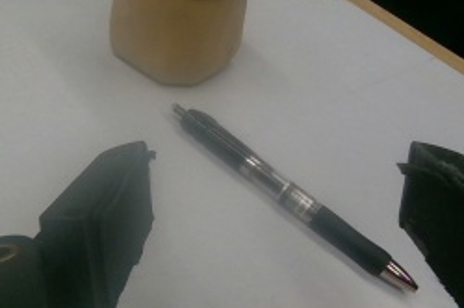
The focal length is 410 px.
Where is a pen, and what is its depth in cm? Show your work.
Location: (318, 218)
Endpoints: (174, 105), (413, 290)
Size in pixels = √((413 − 174)² + (290 − 105)²) = 302 px
Actual size ≈ 14.9 cm
Distance = focal length × actual size ÷ size in pixels = 410 × 14.9 ÷ 302 = 20.2 cm
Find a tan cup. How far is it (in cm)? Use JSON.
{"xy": [177, 8], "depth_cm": 20.7}
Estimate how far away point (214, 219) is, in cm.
18.1
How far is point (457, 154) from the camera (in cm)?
8.9
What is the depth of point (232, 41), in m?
0.253
